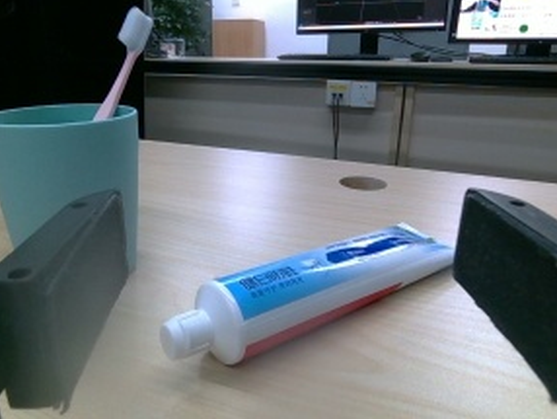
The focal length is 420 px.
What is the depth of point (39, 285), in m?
0.061
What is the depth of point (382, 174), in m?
0.478
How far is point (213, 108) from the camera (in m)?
1.644
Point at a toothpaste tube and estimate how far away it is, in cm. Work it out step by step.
Pixel: (259, 306)
Endpoints: (290, 257), (318, 323)
Span in pixels = sqrt((318 - 290)^2 + (323 - 257)^2) = 72 px
Actual span ≈ 3.4 cm
Distance from the camera = focal length * actual span / span in pixels = 420 * 3.4 / 72 = 19.8 cm
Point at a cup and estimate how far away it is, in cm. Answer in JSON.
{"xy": [61, 156], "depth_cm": 21.2}
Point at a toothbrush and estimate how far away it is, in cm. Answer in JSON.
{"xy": [135, 28], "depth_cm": 28.0}
